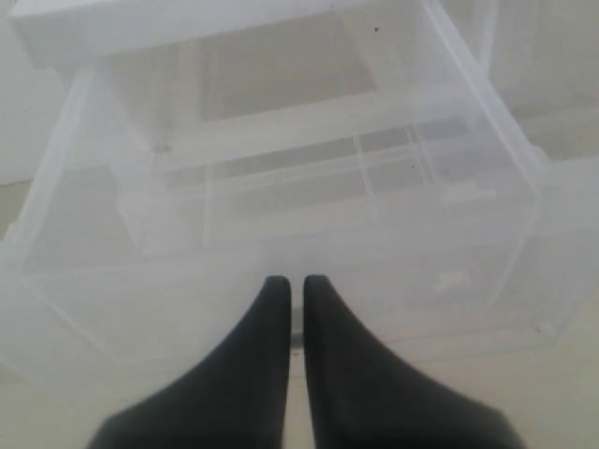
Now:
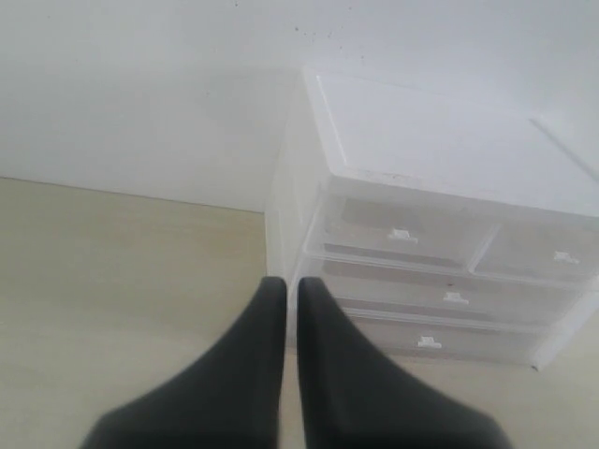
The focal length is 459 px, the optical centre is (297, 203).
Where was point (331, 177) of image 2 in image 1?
[21, 21]
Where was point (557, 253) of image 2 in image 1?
out of view
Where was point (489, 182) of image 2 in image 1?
out of view
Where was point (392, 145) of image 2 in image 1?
out of view
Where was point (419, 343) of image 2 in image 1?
[437, 288]
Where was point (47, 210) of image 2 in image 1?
out of view
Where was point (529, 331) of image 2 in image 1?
out of view
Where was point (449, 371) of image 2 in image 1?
[502, 322]
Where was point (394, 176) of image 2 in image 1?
out of view
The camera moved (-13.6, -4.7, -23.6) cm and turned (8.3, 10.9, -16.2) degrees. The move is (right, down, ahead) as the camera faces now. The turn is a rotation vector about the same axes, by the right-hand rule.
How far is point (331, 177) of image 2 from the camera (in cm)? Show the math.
Same point in image 1: (21, 21)
Lens distortion: small
Without the rotation = (21, 21) rotated by (-8.3, -10.9, 16.2) degrees = (-30, -10)
Parallax in x = -30 - 331 = -361 px
Pixels from centre = -30 - 297 = -327 px
Depth = (focal length * move right - pixels from centre * move ahead) / parallax = (459 * (-13.6) - (-327) * (-23.6)) / (-361) = (-6242.4 - 7717.2) / (-361) = -13959.6 / (-361) = 38.7 cm
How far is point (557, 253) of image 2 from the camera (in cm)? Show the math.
Same point in image 1: out of view, so can't triangulate
Depth ≈ 48.1 cm
